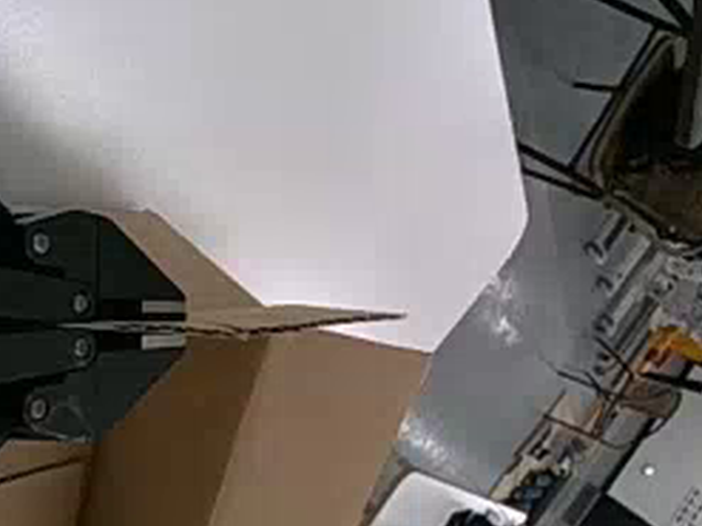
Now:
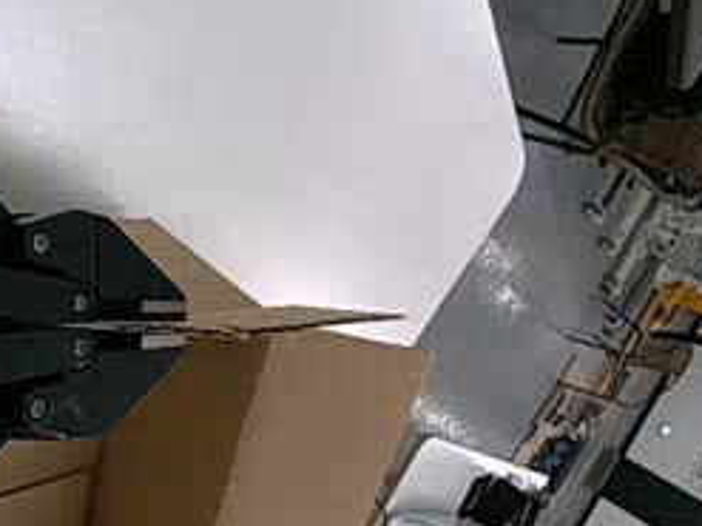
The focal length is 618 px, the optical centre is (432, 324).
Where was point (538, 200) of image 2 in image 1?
[541, 236]
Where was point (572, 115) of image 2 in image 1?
[581, 158]
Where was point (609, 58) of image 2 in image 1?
[622, 106]
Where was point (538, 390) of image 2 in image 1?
[525, 423]
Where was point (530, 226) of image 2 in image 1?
[530, 260]
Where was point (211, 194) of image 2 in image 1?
[216, 247]
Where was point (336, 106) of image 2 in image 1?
[346, 167]
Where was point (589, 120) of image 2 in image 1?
[597, 166]
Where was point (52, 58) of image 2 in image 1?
[75, 121]
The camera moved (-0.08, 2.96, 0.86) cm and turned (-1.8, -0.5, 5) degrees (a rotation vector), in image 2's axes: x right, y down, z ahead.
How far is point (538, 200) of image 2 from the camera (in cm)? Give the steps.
Match in image 1: (541, 236)
Lens distortion: small
With the camera's turn undone = (541, 236) rotated by (1.8, 0.5, -5) degrees = (538, 206)
Parallax in y = 206 - 200 = 6 px, too small to triangulate
Estimated depth ≈ 283.1 cm
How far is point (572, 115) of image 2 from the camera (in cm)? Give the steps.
Match in image 1: (581, 158)
Lens distortion: small
With the camera's turn undone = (581, 158) rotated by (1.8, 0.5, -5) degrees = (572, 124)
Parallax in y = 124 - 115 = 9 px, too small to triangulate
Estimated depth ≈ 171.3 cm
